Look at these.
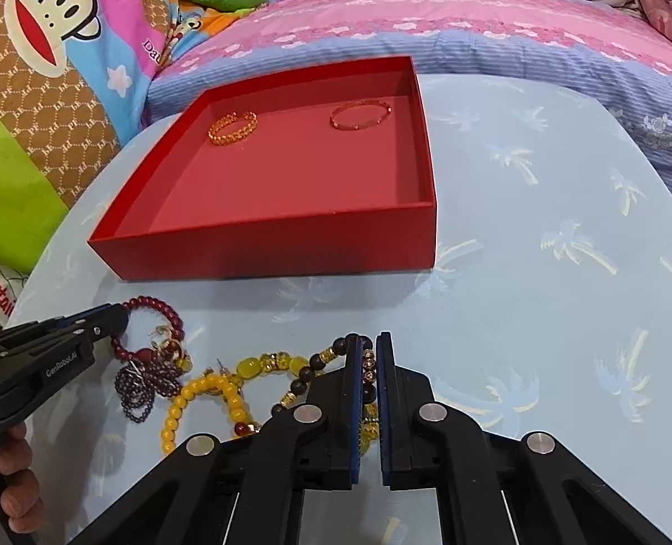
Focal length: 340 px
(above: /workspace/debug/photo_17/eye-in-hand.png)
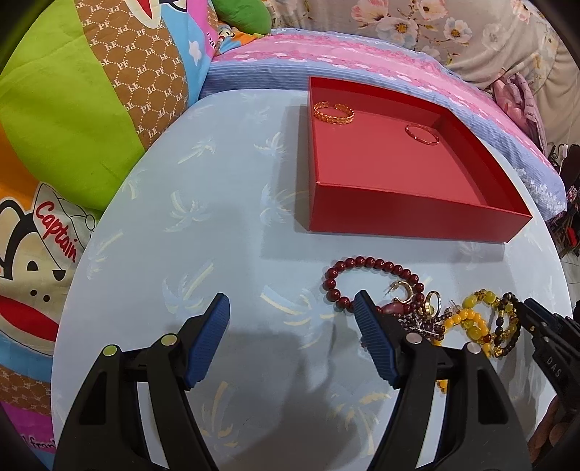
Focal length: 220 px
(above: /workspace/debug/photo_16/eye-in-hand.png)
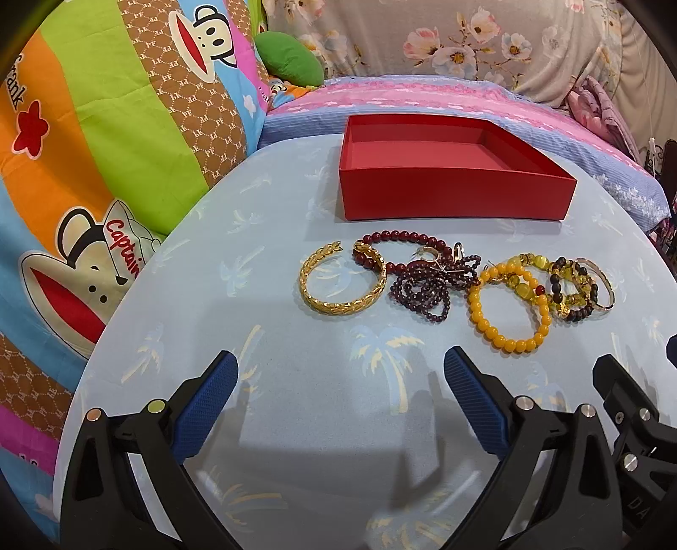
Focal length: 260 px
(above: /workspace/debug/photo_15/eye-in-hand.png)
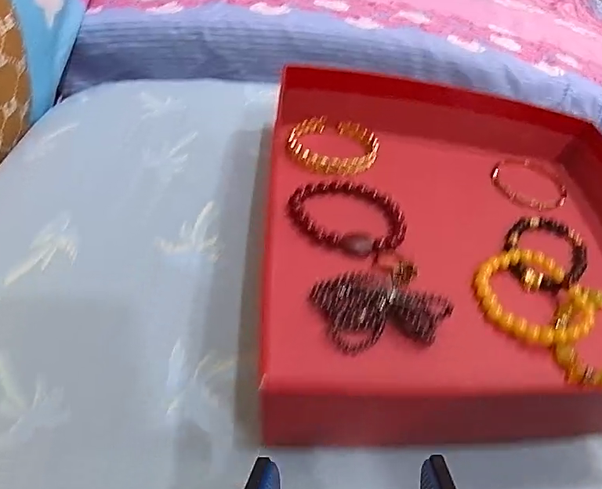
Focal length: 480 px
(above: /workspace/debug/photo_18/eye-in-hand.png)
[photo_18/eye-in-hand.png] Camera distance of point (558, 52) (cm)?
Judging by eye, point (558, 52) is 51.4 centimetres from the camera.
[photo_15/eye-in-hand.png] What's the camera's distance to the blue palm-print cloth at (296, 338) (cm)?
Judging by eye, the blue palm-print cloth at (296, 338) is 15.4 centimetres from the camera.
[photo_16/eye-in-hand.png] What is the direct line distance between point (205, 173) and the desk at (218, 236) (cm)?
The real-world distance between point (205, 173) and the desk at (218, 236) is approximately 8.0 centimetres.
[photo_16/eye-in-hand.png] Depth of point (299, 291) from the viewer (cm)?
The photo places point (299, 291) at a depth of 14.4 centimetres.
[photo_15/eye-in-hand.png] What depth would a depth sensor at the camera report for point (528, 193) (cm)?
The z-distance from the camera to point (528, 193) is 18.3 centimetres.
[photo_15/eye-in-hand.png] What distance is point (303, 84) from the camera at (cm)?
Point (303, 84) lies at roughly 78.2 centimetres from the camera.
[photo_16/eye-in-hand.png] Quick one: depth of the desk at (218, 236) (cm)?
The photo places the desk at (218, 236) at a depth of 16.5 centimetres.
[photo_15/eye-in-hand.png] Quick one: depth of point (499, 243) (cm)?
Measured from the camera, point (499, 243) is 18.9 centimetres away.
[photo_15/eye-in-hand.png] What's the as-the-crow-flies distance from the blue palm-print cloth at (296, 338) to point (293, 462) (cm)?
In the real scene, the blue palm-print cloth at (296, 338) and point (293, 462) are separated by 7.4 centimetres, point to point.
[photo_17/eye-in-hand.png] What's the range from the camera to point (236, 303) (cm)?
Point (236, 303) sits 21.1 centimetres from the camera.
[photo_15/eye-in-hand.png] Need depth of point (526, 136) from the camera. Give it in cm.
The distance from the camera to point (526, 136) is 39.4 centimetres.
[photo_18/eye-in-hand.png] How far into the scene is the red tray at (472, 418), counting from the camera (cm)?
The depth at the red tray at (472, 418) is 15.5 centimetres.
